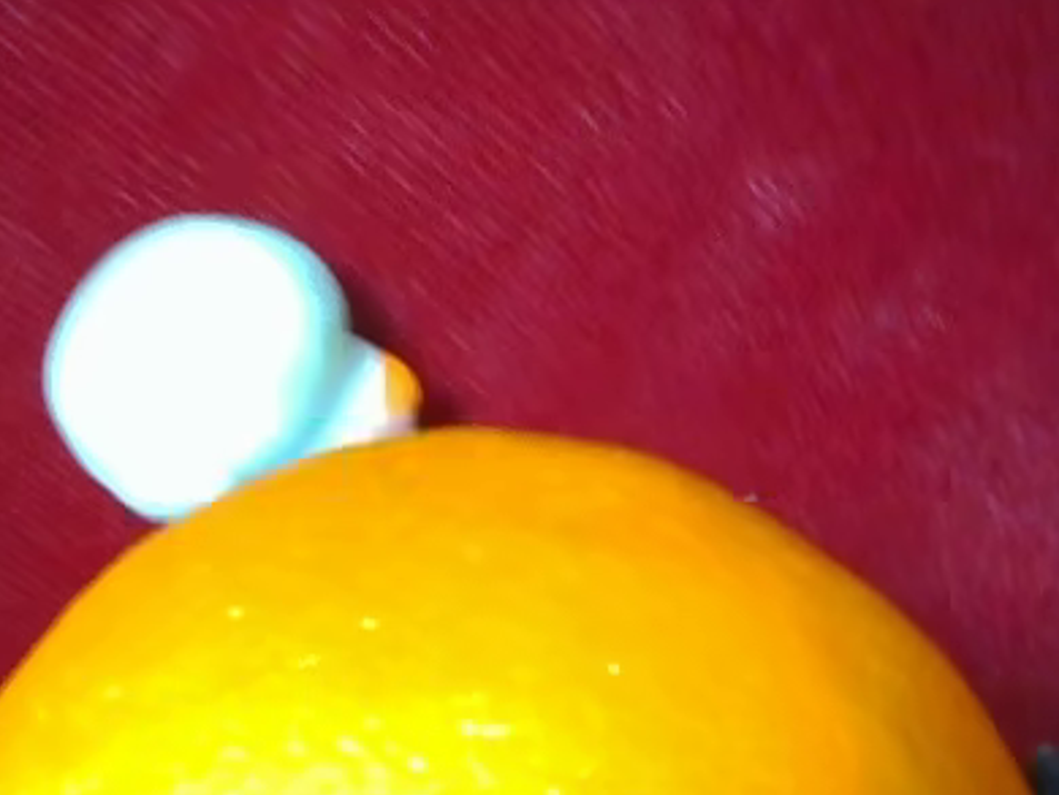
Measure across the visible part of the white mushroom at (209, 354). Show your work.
Real span ≈ 4.8 cm
Endpoints: (49, 416), (345, 302)
Span in pixels = sqrt((345 - 49)^2 + (416 - 302)^2) = 317 px
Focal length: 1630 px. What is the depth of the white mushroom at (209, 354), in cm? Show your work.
Depth = focal length * real span / span in pixels = 1630 * 4.8 / 317 = 24.7 cm
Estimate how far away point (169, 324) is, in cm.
22.9
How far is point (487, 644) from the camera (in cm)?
8.1
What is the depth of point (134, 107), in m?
0.25
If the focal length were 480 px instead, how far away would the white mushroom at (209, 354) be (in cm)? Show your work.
Depth = focal length * real span / span in pixels = 480 * 4.8 / 317 = 7.3 cm
